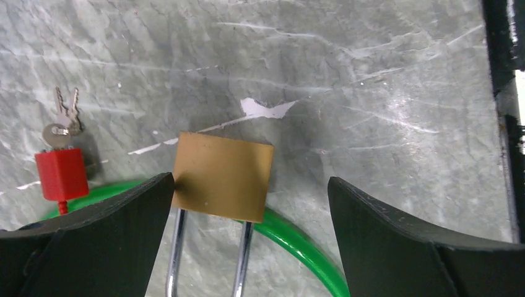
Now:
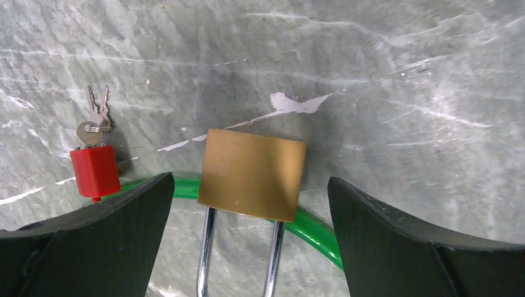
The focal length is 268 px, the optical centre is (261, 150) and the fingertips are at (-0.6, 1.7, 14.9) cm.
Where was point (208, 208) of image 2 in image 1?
[179, 209]
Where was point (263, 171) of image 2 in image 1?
[233, 173]
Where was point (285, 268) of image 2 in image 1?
[255, 269]
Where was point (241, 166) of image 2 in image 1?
[212, 168]
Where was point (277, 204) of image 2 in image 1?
[246, 205]
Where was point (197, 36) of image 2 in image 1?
[170, 42]
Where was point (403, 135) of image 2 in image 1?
[363, 139]
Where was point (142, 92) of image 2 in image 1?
[113, 95]
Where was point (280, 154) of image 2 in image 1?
[249, 157]
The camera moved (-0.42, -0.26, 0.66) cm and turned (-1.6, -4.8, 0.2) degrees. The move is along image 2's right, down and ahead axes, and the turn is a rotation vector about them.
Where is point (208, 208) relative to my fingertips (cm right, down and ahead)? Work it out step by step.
In image 1: (179, 209)
Lens distortion: small
Corrected for the turn = (179, 209) rotated by (1.6, 4.8, -0.2) degrees = (204, 200)
Disparity in y = 200 - 208 = -8 px, too small to triangulate
Depth ≈ 16.4 cm
Right of the camera = (x - centre x) × depth / focal length = (208 - 261) × 16.4 / 268 = -3.2 cm
Down from the camera = (y - centre y) × depth / focal length = (208 - 150) × 16.4 / 268 = 3.5 cm
From the fingertips = (right, down, depth) - fingertips = (-3.2, 3.5, 16.4) - (-0.6, 1.7, 14.9) = (-2.6, 1.8, 1.5) cm
If I closed now, would that point be between the fingertips? no
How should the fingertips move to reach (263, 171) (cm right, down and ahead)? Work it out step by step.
In image 1: (233, 173)
Lens distortion: small
Corrected for the turn = (233, 173) rotated by (1.6, 4.8, -0.2) degrees = (256, 165)
Disparity in x = 256 - 263 = -7 px, too small to triangulate
Depth ≈ 14.5 cm
Right of the camera = (x - centre x) × depth / focal length = (263 - 261) × 14.5 / 268 = 0.1 cm
Down from the camera = (y - centre y) × depth / focal length = (171 - 150) × 14.5 / 268 = 1.1 cm
From the fingertips = (right, down, depth) - fingertips = (0.1, 1.1, 14.5) - (-0.6, 1.7, 14.9) = (0.7, -0.6, -0.4) cm
If I closed now, would that point be between the fingertips? yes
